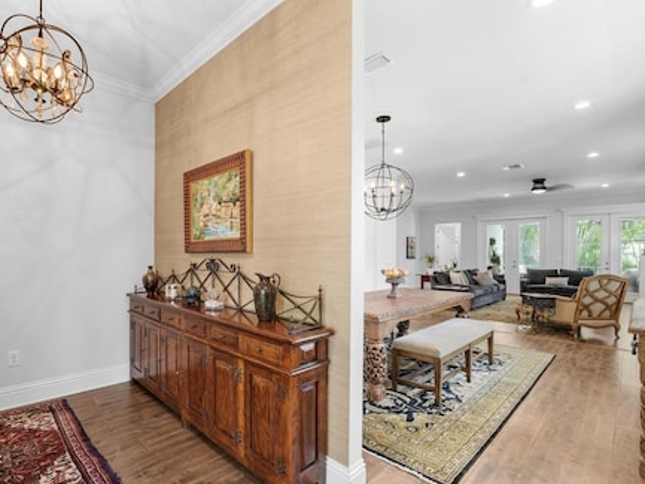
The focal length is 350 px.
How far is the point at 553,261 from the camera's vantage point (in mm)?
11029

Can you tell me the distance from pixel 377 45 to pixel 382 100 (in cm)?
108

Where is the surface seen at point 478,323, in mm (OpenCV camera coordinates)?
(1725, 944, 4238)

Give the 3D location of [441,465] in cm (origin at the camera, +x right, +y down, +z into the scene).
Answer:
(72, 140, 226)

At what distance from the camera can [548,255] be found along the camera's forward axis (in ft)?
36.4

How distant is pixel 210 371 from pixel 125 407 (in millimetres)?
1251

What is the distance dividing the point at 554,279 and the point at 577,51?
7.16 metres

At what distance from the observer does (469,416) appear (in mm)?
2971

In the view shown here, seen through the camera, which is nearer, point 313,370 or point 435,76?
point 313,370

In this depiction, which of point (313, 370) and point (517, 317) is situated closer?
point (313, 370)

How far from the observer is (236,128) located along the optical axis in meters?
2.64

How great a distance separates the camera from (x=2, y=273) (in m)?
2.69

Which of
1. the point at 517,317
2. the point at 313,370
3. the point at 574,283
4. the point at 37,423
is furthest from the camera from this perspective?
the point at 574,283

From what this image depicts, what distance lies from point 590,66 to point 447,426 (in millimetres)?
3350

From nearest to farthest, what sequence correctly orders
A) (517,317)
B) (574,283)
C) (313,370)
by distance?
(313,370) → (517,317) → (574,283)

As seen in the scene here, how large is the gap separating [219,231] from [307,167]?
104cm

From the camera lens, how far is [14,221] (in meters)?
2.77

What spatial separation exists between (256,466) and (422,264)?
11.6m

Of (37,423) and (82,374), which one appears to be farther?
(82,374)

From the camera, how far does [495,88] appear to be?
391 centimetres

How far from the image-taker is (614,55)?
3.37m

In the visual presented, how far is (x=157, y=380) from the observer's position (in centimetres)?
285

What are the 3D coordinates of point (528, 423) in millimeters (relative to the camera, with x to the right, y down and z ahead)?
(1563, 1425, 2922)
